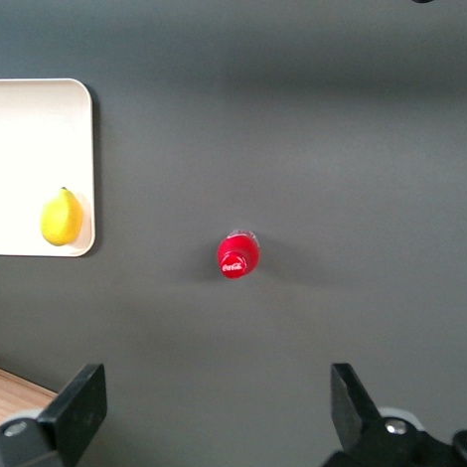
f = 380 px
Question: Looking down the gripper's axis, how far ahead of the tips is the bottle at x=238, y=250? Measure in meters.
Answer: 0.260 m

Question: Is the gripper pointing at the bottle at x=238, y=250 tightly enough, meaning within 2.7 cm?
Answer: Yes

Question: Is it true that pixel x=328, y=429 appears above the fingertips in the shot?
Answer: No

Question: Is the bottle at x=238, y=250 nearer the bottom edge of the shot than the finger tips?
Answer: No

